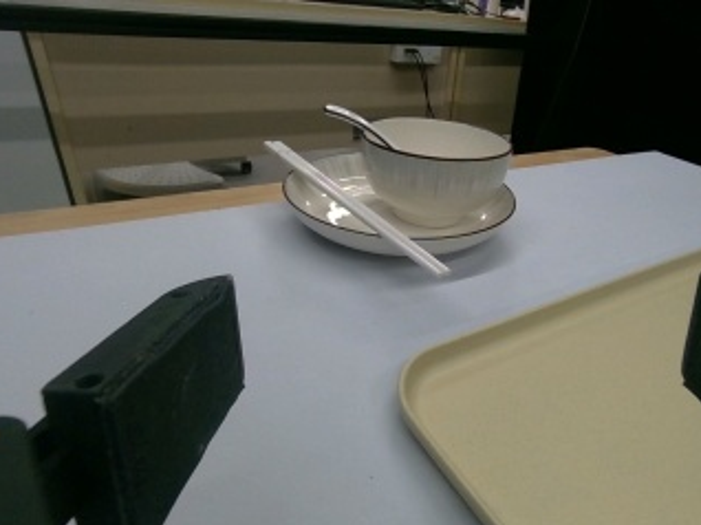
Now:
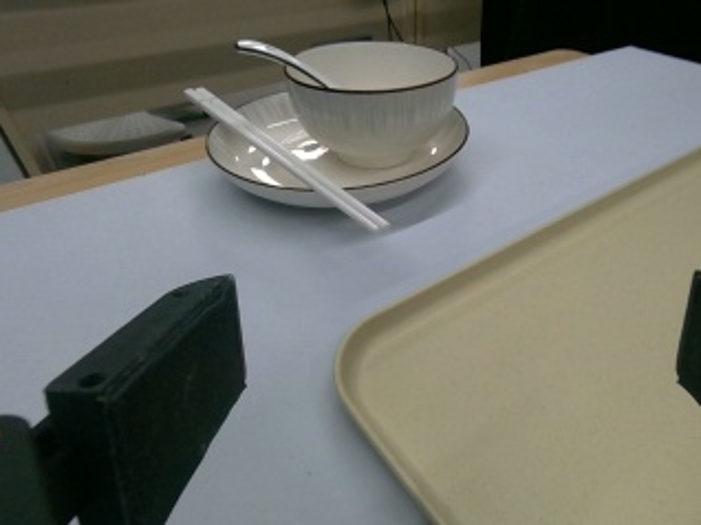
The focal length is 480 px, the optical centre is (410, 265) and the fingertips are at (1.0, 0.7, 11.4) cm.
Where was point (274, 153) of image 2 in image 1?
[345, 202]
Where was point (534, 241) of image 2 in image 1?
[575, 303]
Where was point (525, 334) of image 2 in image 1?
[567, 381]
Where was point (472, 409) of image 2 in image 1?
[521, 439]
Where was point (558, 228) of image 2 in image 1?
[596, 295]
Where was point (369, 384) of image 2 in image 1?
[426, 408]
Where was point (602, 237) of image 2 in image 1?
[635, 308]
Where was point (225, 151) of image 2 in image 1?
[300, 195]
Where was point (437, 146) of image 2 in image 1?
[485, 214]
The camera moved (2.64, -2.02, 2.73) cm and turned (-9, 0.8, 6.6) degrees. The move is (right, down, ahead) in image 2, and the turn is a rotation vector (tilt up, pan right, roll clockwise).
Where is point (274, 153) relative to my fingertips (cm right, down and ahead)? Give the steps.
Same point in image 1: (345, 202)
Lens distortion: small
With the camera's turn undone = (345, 202) rotated by (9, -0.8, -6.6) degrees = (324, 132)
Shift in x = 324 - 274 = 50 px
Pixels from centre = 324 - 410 = -86 px
Depth = (focal length · move right - pixels from centre · move ahead) / shift = (480 · 2.64 - (-86) · 2.73) / 50 = (1267.2 - (-234.78)) / 50 = 1501.98 / 50 = 30.0 cm
Right of the camera = (x - centre x) · depth / focal length = (274 - 410) · 30.0 / 480 = -8.5 cm
Down from the camera = (y - centre y) · depth / focal length = (153 - 265) · 30.0 / 480 = -7.0 cm
From the fingertips = (right, down, depth) - fingertips = (-8.5, -7.0, 30.0) - (1.0, 0.7, 11.4) = (-9.5, -7.7, 18.6) cm
Is that point where the fingertips would close? no
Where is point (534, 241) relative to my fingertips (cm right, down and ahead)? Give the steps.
Same point in image 1: (575, 303)
Lens distortion: small
With the camera's turn undone = (575, 303) rotated by (9, -0.8, -6.6) degrees = (567, 209)
Shift in x = 567 - 534 = 33 px
Pixels from centre = 567 - 410 = 157 px
Depth = (focal length · move right - pixels from centre · move ahead) / shift = (480 · 2.64 - 157 · 2.73) / 33 = (1267.2 - 428.61) / 33 = 838.59 / 33 = 25.4 cm
Right of the camera = (x - centre x) · depth / focal length = (534 - 410) · 25.4 / 480 = 6.6 cm
Down from the camera = (y - centre y) · depth / focal length = (241 - 265) · 25.4 / 480 = -1.3 cm
From the fingertips = (right, down, depth) - fingertips = (6.6, -1.3, 25.4) - (1.0, 0.7, 11.4) = (5.6, -2.0, 14.0) cm
Is that point where the fingertips would close? no
